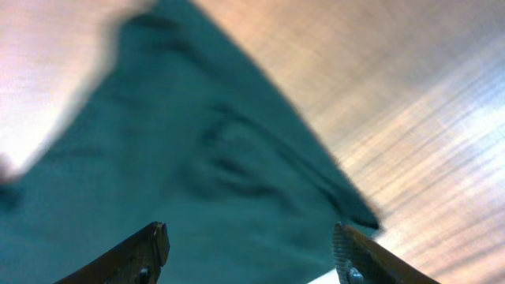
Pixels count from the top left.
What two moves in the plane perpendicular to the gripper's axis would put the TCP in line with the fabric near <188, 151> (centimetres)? 5.7 cm to the left, 3.4 cm down.
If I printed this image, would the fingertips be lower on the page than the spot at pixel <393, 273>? No.
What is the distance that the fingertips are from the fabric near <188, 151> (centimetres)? About 15.2 cm.
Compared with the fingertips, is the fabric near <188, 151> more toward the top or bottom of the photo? Top.
